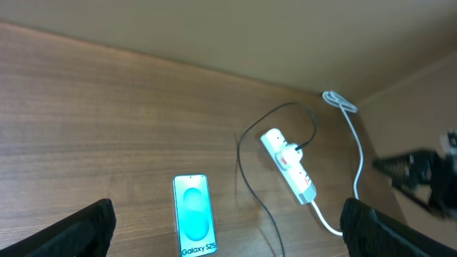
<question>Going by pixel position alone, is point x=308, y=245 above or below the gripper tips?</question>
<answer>Point x=308, y=245 appears below the gripper tips in the picture.</answer>
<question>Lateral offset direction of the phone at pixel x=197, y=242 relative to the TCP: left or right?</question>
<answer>Left, as far as I can tell.</answer>
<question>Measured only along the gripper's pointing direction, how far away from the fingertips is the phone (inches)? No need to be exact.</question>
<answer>8 inches from the fingertips.</answer>
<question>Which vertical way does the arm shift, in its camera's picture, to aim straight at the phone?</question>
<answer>The gripper should go down.</answer>
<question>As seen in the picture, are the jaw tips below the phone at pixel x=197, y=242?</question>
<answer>No.</answer>
